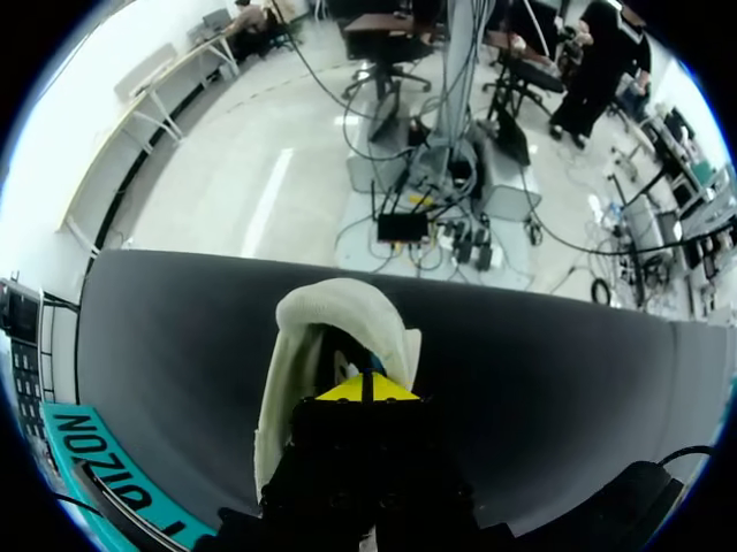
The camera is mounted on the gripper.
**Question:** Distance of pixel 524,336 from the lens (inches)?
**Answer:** That's 7.3 inches.

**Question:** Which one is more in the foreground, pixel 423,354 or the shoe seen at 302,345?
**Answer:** Pretty sure it's the shoe seen at 302,345.

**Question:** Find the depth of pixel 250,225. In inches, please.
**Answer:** Roughly 45.7 inches from the viewpoint.

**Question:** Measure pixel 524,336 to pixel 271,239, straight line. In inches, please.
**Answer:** Best guess: 45.2 inches.

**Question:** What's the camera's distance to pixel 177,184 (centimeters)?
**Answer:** Roughly 139.2 centimeters.

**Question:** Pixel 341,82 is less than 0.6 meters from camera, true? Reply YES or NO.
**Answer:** NO.

